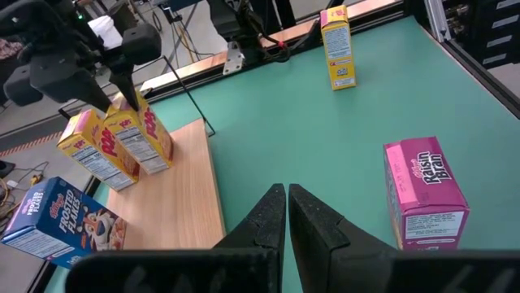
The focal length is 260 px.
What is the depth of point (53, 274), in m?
0.432
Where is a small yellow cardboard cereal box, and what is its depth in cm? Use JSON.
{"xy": [138, 129], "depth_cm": 38.0}
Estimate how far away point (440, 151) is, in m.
0.204
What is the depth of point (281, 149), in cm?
43.7
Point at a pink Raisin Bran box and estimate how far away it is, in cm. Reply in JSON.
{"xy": [428, 207], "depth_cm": 18.2}
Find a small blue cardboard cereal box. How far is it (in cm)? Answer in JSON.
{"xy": [63, 227], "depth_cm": 28.9}
